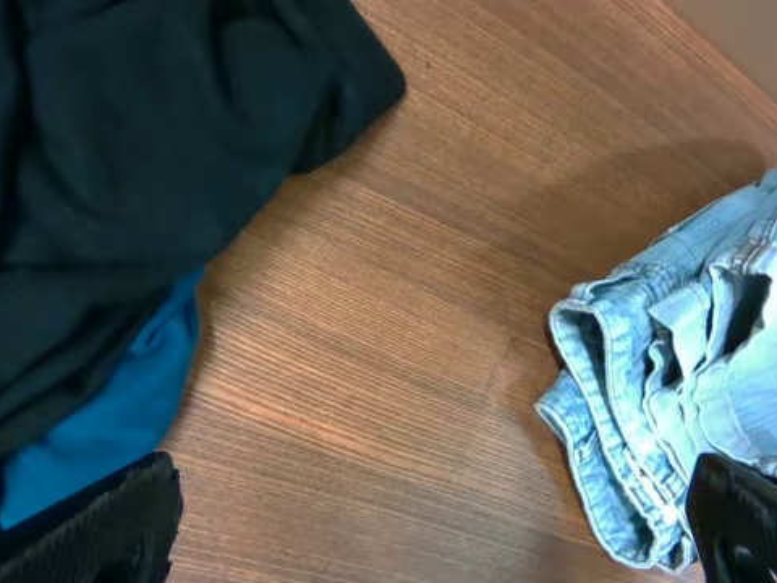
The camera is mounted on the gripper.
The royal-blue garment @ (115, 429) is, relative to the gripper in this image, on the left.
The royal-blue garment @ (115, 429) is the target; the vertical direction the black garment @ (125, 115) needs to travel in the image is down.
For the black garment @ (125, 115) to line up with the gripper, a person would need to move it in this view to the right.
